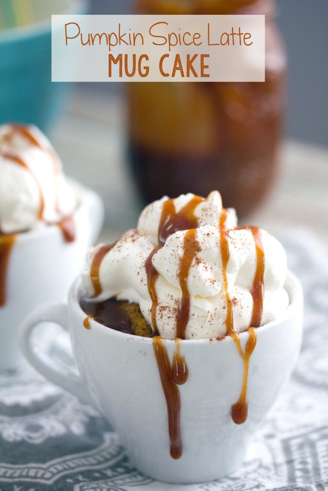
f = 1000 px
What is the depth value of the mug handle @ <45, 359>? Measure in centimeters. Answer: 43 cm
